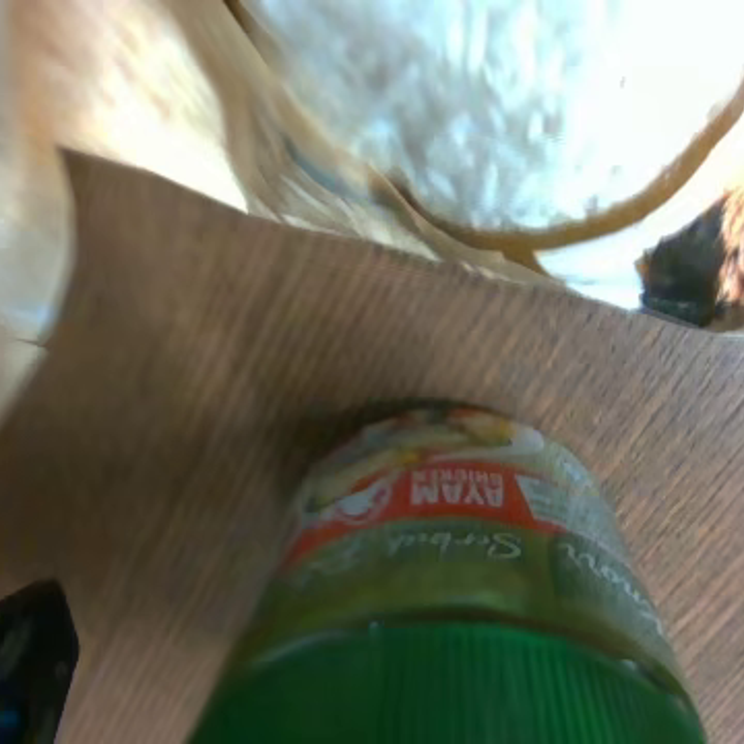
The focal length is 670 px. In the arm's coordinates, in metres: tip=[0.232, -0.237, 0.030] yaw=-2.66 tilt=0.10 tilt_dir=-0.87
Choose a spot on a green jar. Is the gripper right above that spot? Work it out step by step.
Green jar: at (455, 627)
Where the gripper would land: (433, 476)
Offset right in the picture ≈ 0.004 m
Offset up in the picture ≈ 0.016 m (measured parallel to the ground, though from here the point appears below the landing spot)
Picture right, in the arm's axes = (cos(yaw), sin(yaw)) = (cos(-2.66), sin(-2.66)) = (-0.886, -0.463)
Picture up, in the arm's axes = (-sin(yaw), cos(yaw)) = (0.463, -0.886)
Move = offset right · picture right + offset up · picture up = 0.004 · (-0.886, -0.463) + 0.016 · (0.463, -0.886) = (0.004, -0.016) m
Goal = tip + move = (0.232, -0.237) + (0.004, -0.016) = (0.236, -0.253) m
Length of the move = √(0.004² + (-0.016)²) = 0.016 m
Lined up (within 0.02 m)? 0.016 < 0.02, so yes
